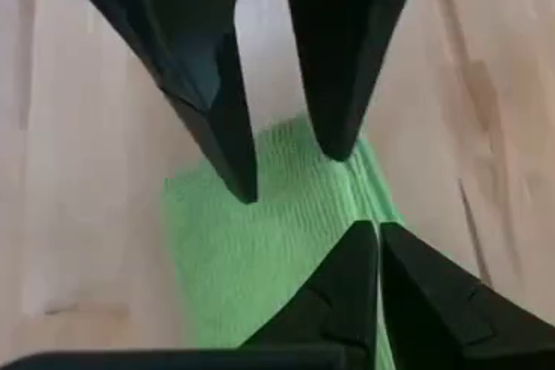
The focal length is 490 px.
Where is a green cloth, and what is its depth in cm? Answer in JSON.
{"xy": [248, 249], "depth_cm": 18.1}
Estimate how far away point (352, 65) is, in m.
0.139
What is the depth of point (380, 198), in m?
0.187
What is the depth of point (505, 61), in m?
0.205
